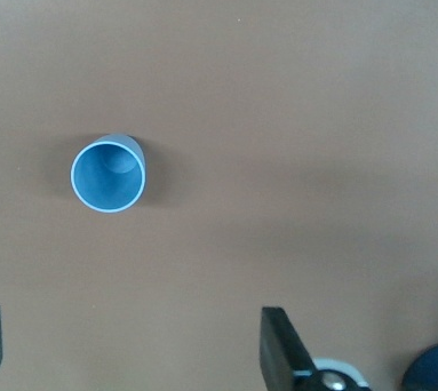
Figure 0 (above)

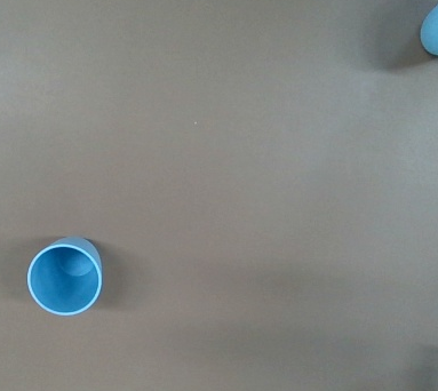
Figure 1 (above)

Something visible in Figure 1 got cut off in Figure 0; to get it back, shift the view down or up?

up

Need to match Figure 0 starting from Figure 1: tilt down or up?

down

